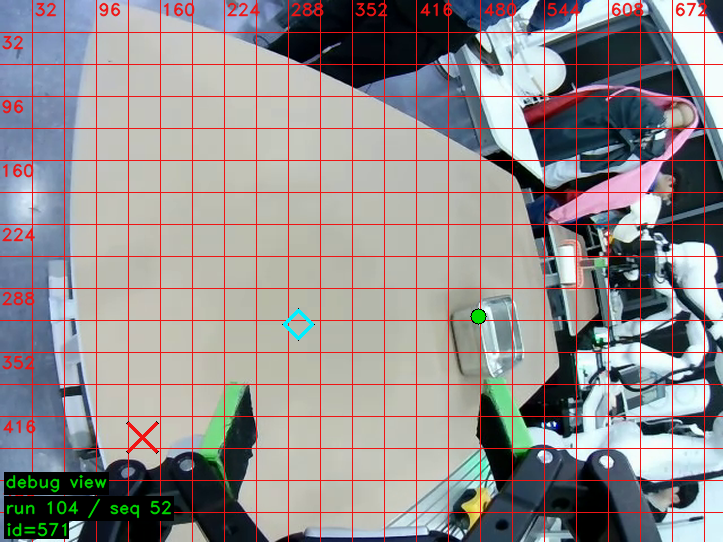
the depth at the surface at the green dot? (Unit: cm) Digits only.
60
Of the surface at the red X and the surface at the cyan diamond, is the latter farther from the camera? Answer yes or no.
yes
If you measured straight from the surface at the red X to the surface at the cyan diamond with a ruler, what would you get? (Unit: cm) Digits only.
19
